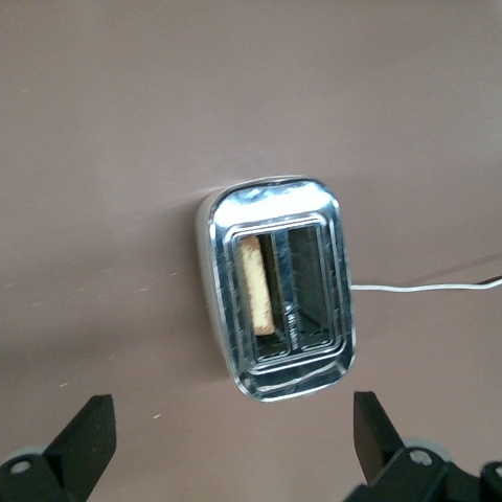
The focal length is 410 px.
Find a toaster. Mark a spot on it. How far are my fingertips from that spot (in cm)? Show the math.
Where the fingertips would meet: pixel (235, 400), depth ≈ 16.4 cm
Toaster: pixel (280, 288), depth ≈ 44.6 cm
Forward = object depth − fingertip depth = 44.6 − 16.4 = 28.2 cm
Right of the fingertips ≈ 3.2 cm
Down from the fingertips ≈ -2.1 cm
Total distance = √(forward² + right² + down²) = √(28.2² + 3.2² + (-2.1)²) = 28.5 cm
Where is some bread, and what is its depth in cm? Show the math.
Pixel: (254, 283)
Edge pixels: (248, 238), (265, 334)
Span in the image = √((265 − 248)² + (334 − 238)²) = 97 px
Physical span ≈ 10.8 cm
Depth = focal length × physical span ÷ span in the image = 410 × 10.8 ÷ 97 = 45.6 cm
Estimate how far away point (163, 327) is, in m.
0.60
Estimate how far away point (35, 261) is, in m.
0.55
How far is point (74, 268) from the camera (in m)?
0.56
